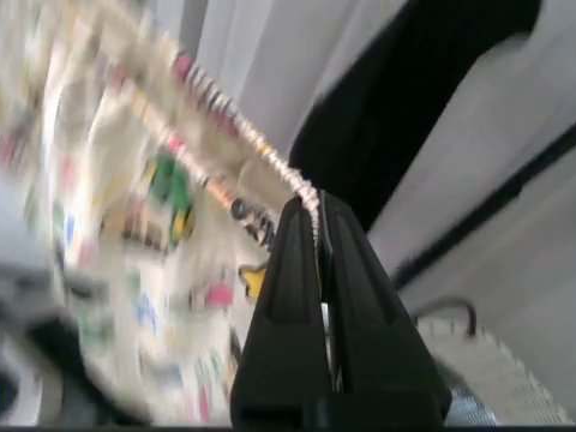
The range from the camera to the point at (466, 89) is 75cm.
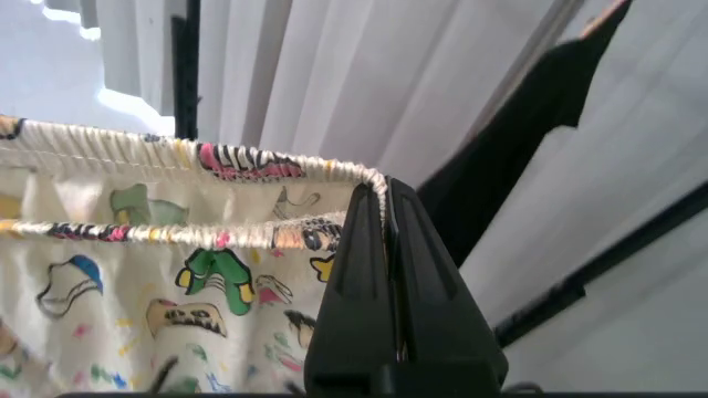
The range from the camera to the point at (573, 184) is 67cm.
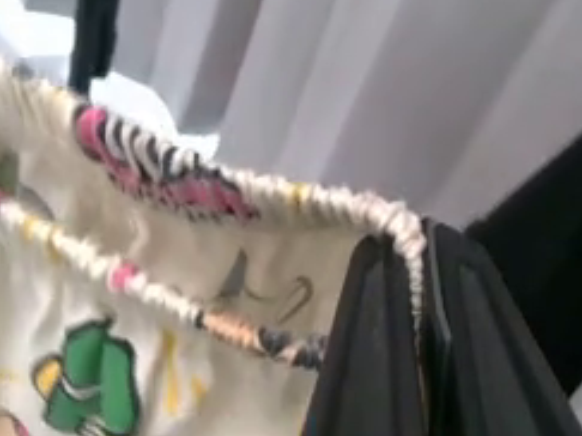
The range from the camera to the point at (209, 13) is 119cm.
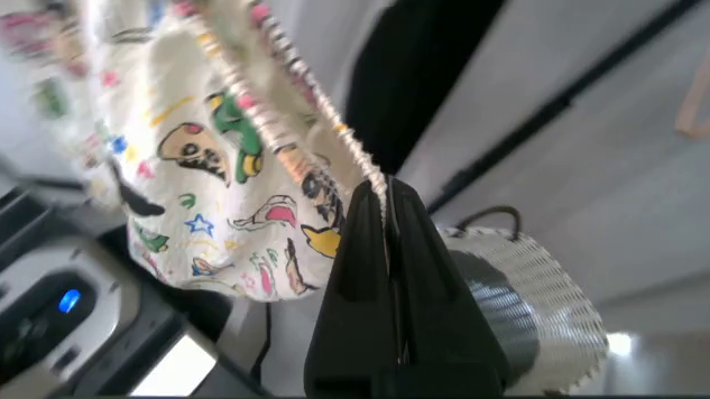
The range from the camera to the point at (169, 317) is 42cm.
